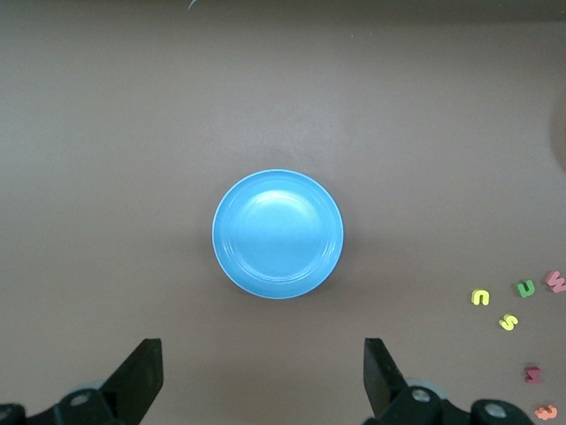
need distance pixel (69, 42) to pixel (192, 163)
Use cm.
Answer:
About 25.8 cm
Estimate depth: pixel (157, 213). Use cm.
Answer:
About 53.9 cm
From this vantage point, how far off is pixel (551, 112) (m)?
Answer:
About 0.515 m
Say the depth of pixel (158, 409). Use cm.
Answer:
About 57.3 cm
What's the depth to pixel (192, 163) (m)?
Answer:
About 0.530 m
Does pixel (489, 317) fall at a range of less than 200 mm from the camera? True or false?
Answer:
False
